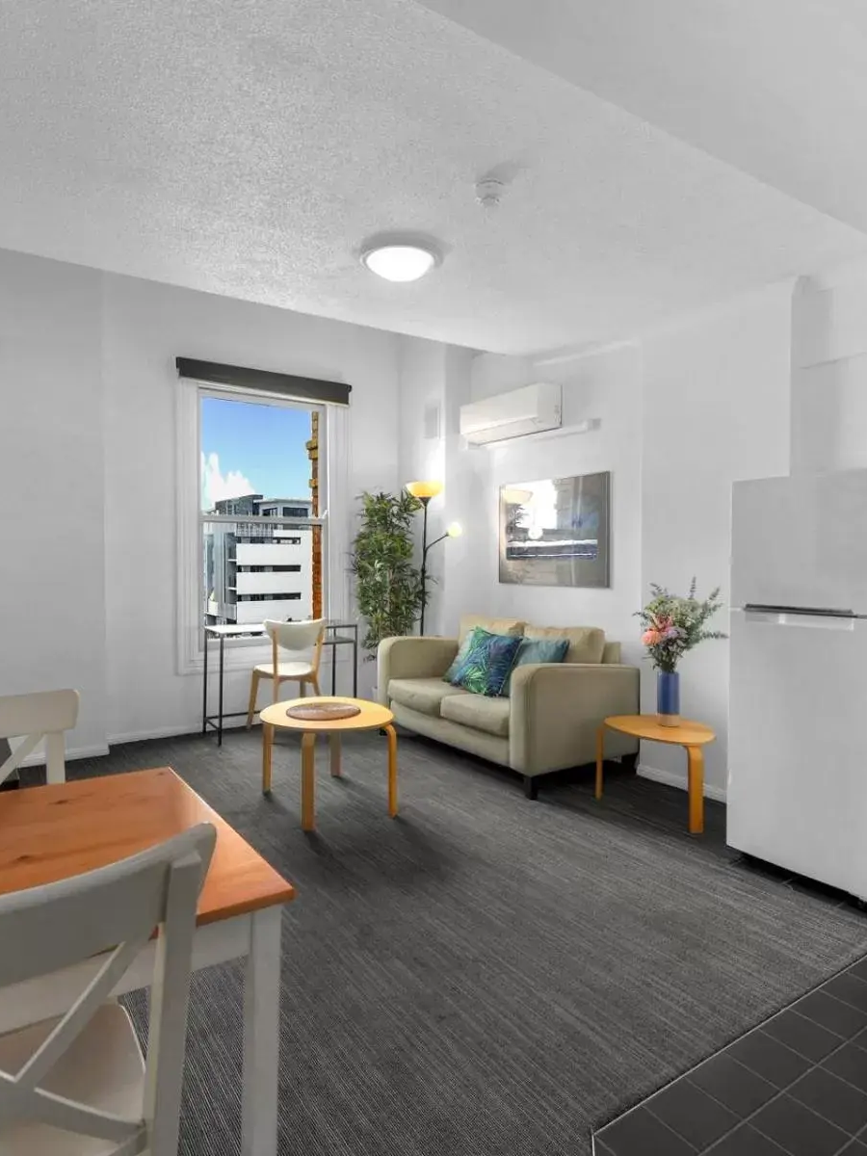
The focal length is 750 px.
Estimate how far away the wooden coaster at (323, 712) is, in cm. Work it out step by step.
Edge pixels: (286, 714), (360, 709)
True size: about 37.6 cm
Size in pixels = sqrt((360 - 286)^2 + (714 - 709)^2) = 74 px
Depth = focal length * true size / size in pixels = 750 * 37.6 / 74 = 381.1 cm
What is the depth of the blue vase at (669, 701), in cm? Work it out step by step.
Edge pixels: (668, 670), (668, 726)
True size: about 28.1 cm
Size in pixels = 726 - 670 = 56 px
Depth = focal length * true size / size in pixels = 750 * 28.1 / 56 = 376.3 cm
